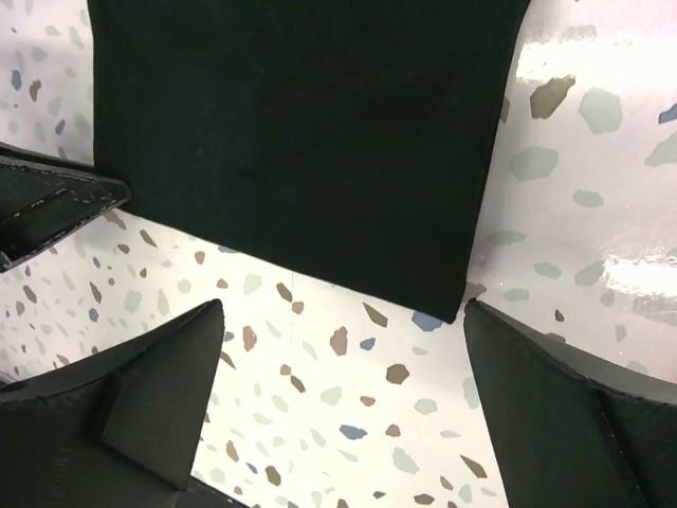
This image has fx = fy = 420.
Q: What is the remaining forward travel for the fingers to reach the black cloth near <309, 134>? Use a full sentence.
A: Along the tool axis, the black cloth near <309, 134> sits beyond the tool tip by 0.106 metres.
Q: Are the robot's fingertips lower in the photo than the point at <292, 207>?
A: Yes.
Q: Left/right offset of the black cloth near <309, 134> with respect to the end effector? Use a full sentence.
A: The off-center distance of the black cloth near <309, 134> from the gripper centerline is 0.018 metres left.
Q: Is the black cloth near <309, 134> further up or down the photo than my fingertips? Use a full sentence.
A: In the photo, the black cloth near <309, 134> appears further up.
